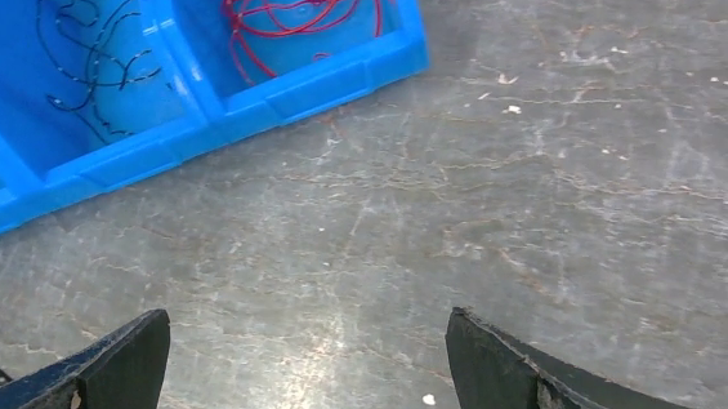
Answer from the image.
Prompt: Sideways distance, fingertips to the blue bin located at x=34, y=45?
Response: 22.6 cm left

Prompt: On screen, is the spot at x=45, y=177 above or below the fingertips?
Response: above

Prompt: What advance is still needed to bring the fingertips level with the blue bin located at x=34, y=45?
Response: 32.4 cm

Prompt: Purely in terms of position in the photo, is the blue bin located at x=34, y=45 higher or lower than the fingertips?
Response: higher

